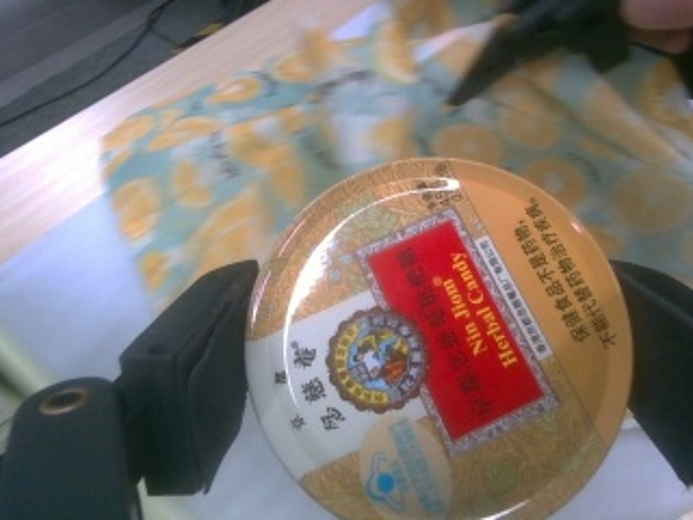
The round candy tin @ column 440, row 343 sits seventy-three millimetres from the camera.
A string stretched from the surface at column 24, row 206 to the round candy tin @ column 440, row 343 would measure three hundred fifty-one millimetres.
The picture puts the surface at column 24, row 206 at a depth of three hundred thirty-three millimetres.
The vector from the surface at column 564, row 96 to the surface at column 76, row 27 has a length of one thousand seven hundred forty-three millimetres.
The picture puts the surface at column 564, row 96 at a depth of two hundred eighteen millimetres.
The picture puts the surface at column 224, row 70 at a depth of four hundred nineteen millimetres.
